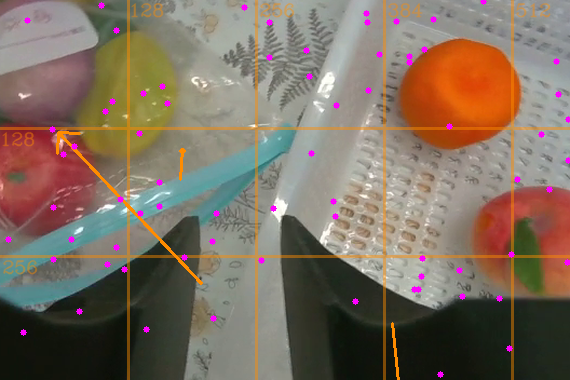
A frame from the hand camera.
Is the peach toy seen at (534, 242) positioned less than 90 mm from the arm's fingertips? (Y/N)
N
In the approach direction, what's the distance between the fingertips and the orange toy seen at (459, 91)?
130 mm
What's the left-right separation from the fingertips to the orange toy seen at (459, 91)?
right by 138 mm
